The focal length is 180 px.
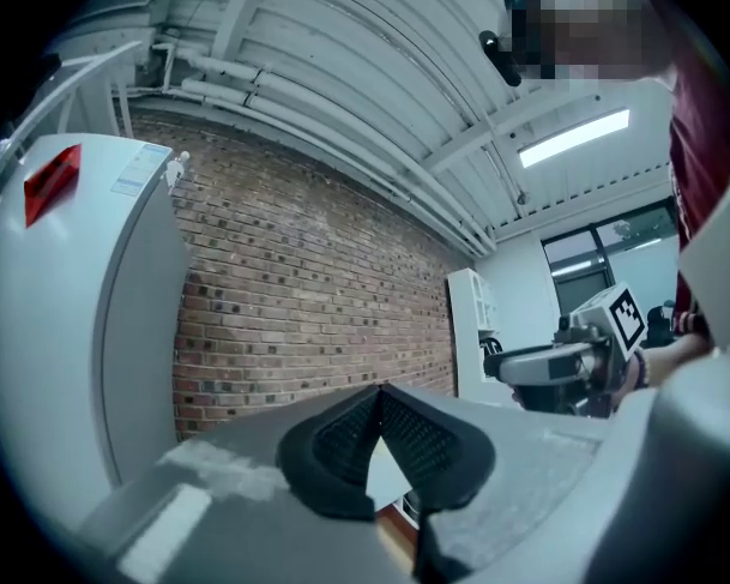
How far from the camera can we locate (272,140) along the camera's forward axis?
1002 mm

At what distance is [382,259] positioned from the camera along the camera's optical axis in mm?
1376

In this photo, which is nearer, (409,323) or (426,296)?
(409,323)

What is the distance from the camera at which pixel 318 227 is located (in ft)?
3.569

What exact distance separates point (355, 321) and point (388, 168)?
1214 mm

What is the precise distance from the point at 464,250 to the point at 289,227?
2529 millimetres

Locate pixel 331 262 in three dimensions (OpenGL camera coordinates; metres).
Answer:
(-0.207, 0.184, -1.092)

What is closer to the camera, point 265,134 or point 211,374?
point 211,374

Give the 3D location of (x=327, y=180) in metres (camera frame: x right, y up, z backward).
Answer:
(-0.287, 0.845, -1.228)

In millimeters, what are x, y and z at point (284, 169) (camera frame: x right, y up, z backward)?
(-544, 818, -1020)

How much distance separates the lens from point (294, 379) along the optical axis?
2.634 ft

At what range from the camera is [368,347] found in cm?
110.9

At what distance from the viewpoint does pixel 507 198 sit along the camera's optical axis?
1843 mm

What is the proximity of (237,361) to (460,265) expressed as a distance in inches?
103.18

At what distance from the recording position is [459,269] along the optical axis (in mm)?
2282

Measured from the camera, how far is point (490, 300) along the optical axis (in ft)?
6.652

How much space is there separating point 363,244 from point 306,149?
87.5 centimetres

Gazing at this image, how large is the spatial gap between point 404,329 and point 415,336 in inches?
5.49

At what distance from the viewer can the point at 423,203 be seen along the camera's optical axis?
167.2cm

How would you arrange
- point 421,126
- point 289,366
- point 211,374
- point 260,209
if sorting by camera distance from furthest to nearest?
point 421,126, point 260,209, point 289,366, point 211,374

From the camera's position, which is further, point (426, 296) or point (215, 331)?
point (426, 296)

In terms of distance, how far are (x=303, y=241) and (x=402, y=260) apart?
84.7 cm

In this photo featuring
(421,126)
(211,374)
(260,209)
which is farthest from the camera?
(421,126)
